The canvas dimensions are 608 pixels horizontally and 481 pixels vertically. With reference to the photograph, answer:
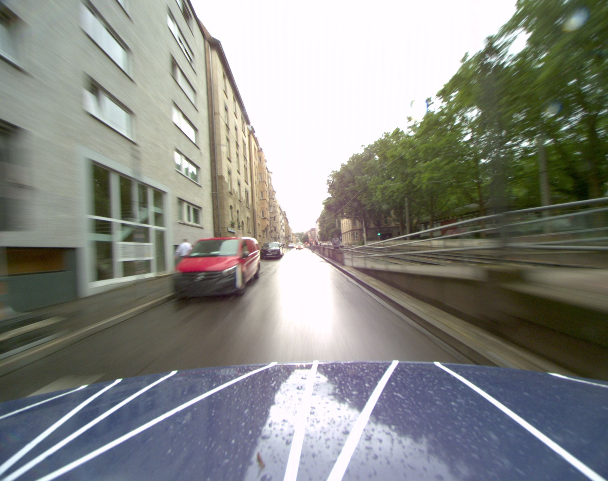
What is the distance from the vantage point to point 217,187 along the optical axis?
69.7 ft

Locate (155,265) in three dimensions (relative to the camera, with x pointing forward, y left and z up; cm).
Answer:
(1139, 688, -117)

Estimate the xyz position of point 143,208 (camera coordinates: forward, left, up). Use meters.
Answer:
(10.70, 6.94, 1.40)

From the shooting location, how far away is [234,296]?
21.7ft

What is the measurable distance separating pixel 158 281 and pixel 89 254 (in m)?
3.42

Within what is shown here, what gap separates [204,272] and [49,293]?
3873mm

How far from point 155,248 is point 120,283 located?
3.20 meters

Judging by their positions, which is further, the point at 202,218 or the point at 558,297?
the point at 202,218

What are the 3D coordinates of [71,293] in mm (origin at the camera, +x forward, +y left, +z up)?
(6981, 6496, -1474)

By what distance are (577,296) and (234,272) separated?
676 centimetres

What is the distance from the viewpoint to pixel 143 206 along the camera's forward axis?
39.4ft

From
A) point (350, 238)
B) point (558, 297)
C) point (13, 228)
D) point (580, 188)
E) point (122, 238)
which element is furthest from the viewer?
point (350, 238)

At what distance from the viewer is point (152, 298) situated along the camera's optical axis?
7400 millimetres

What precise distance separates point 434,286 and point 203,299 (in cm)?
565

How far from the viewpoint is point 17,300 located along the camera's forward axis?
5.64 meters

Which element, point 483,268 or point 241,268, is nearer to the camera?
point 483,268

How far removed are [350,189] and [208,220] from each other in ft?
120

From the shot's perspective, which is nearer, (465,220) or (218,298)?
(218,298)

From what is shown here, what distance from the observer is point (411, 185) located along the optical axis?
28.6 metres

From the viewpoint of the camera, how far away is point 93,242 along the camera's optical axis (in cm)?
805

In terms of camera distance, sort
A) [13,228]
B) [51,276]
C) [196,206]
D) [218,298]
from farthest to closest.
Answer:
[196,206] → [51,276] → [218,298] → [13,228]

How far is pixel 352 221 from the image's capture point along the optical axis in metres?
73.6

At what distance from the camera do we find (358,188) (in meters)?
47.5
